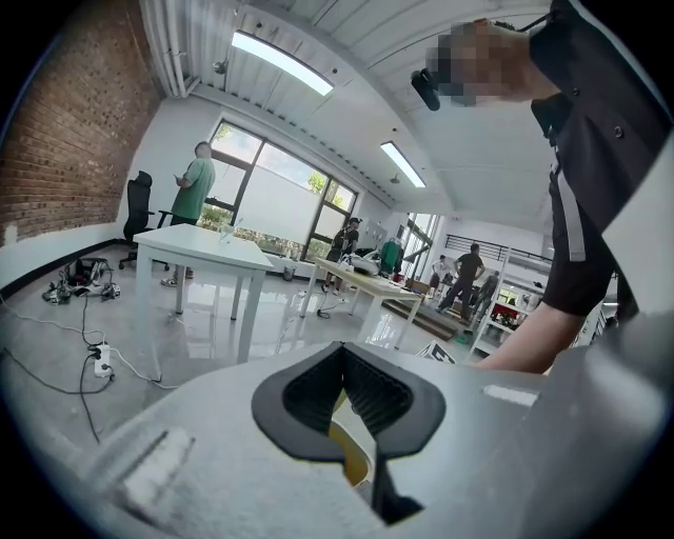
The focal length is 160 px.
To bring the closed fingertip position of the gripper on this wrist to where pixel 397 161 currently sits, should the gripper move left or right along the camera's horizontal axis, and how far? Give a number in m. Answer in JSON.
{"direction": "right", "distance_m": 0.886}

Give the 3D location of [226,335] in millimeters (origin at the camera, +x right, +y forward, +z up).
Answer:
(-886, 1058, -562)

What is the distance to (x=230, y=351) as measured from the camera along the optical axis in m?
0.922

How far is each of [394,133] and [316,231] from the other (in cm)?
255.5

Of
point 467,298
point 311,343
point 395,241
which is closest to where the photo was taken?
point 311,343

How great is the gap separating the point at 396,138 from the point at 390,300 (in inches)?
132.96

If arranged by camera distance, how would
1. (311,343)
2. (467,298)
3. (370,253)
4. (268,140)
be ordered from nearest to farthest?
1. (311,343)
2. (370,253)
3. (268,140)
4. (467,298)

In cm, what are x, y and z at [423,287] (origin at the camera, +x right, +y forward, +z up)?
(237.1, 405.2, -63.0)

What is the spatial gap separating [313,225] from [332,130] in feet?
6.621

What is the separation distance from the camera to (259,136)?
2333 mm

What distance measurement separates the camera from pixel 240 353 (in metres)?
0.688

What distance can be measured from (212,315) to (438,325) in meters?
3.597

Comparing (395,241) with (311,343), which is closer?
(311,343)

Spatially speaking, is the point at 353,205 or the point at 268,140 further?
the point at 353,205

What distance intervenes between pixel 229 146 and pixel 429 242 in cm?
706.7

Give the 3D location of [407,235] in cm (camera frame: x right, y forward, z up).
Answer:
(252.7, 549.5, 109.9)

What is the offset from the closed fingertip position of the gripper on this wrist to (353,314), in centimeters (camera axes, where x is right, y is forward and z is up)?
(24.1, 238.9, -74.3)

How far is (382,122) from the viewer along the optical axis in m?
1.760

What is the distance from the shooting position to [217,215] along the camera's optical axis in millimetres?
2406

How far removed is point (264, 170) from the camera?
265.7 cm

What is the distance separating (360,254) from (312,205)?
7.558 feet

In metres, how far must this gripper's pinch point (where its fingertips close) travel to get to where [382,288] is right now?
1.144

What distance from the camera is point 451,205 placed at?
2.883 m

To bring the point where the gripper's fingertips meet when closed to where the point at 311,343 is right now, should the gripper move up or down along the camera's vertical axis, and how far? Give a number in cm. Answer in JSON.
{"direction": "down", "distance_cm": 69.3}

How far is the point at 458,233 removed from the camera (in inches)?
234.10

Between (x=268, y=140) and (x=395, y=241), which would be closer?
(x=268, y=140)

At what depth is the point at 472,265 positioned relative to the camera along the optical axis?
9.370 feet
